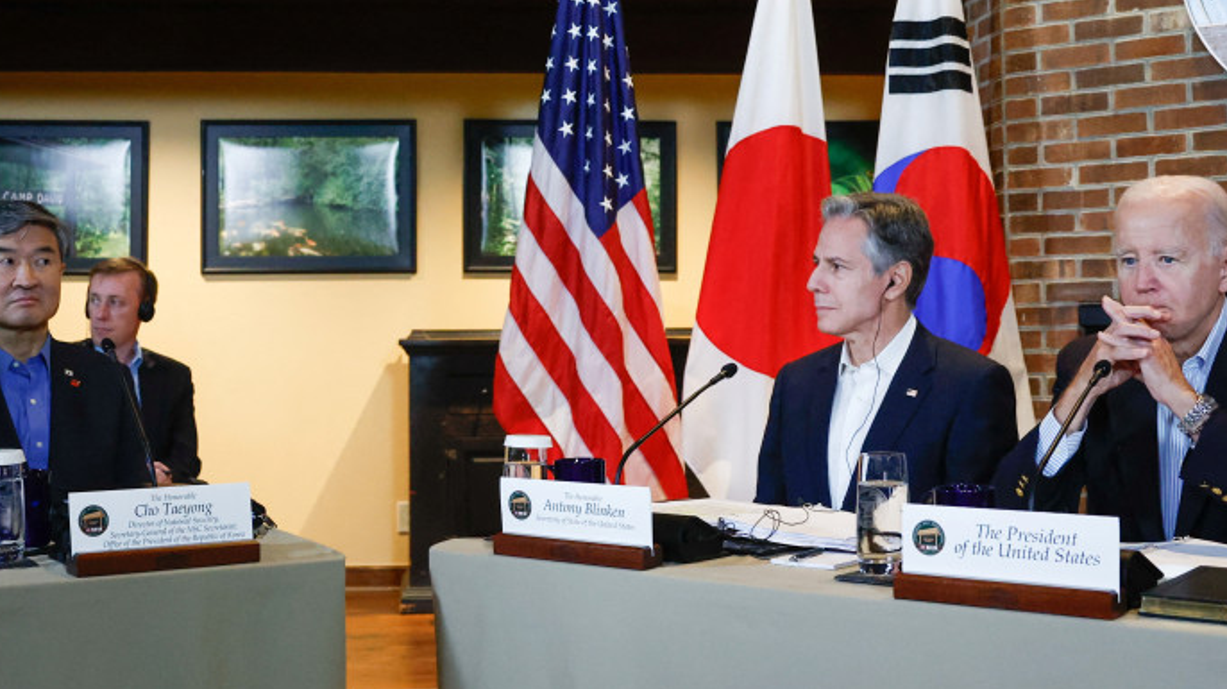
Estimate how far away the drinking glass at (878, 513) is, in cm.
181.4
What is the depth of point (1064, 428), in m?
2.07
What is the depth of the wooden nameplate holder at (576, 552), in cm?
190.1
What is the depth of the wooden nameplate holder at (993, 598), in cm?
152.7
